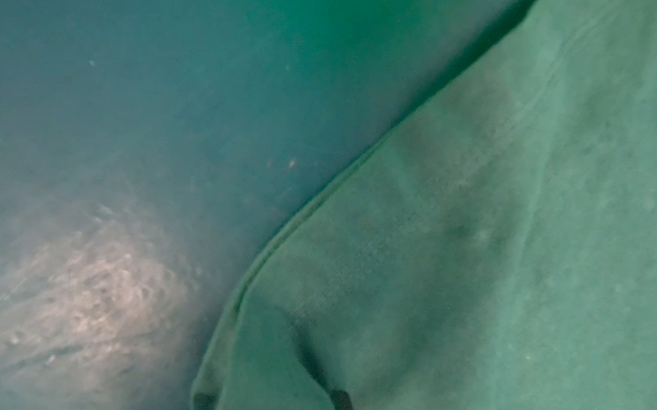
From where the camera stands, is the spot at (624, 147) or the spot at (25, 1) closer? The spot at (25, 1).
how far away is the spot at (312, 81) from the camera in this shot About 8.9 cm.
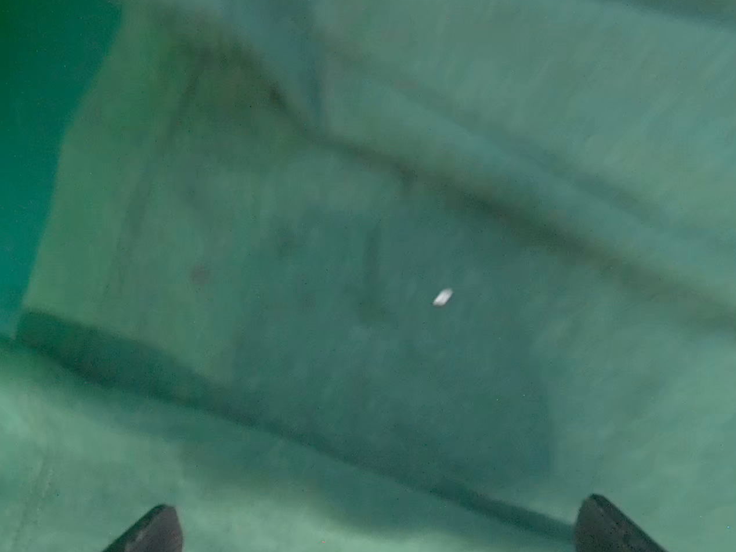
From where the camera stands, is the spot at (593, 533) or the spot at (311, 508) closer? The spot at (593, 533).
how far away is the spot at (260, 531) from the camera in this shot About 11.1 cm.
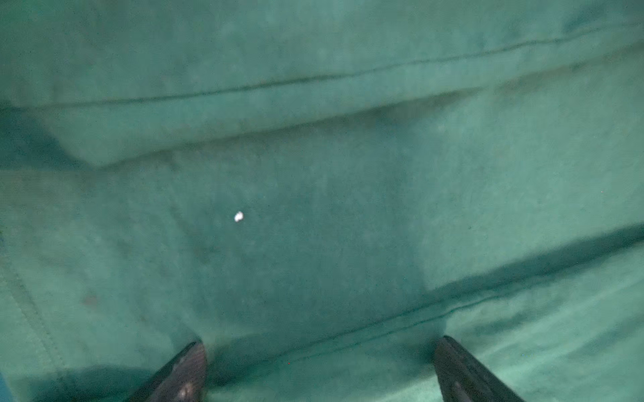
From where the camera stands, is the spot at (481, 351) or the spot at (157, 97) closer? The spot at (157, 97).
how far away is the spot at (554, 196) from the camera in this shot About 8.8 cm.
